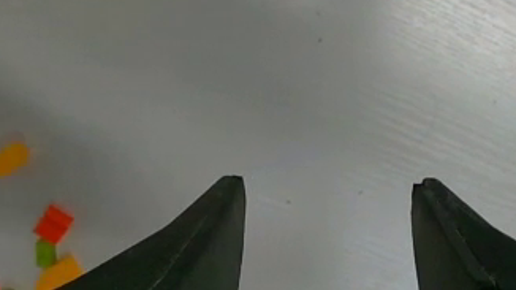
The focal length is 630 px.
If the camera pans right, does the tiny orange plastic brick at (8, 160) leave the frame later or earlier than whatever is at the centre right now?
earlier
Does the tiny orange plastic brick at (8, 160) appear somewhere other than left of the photo's centre?
no
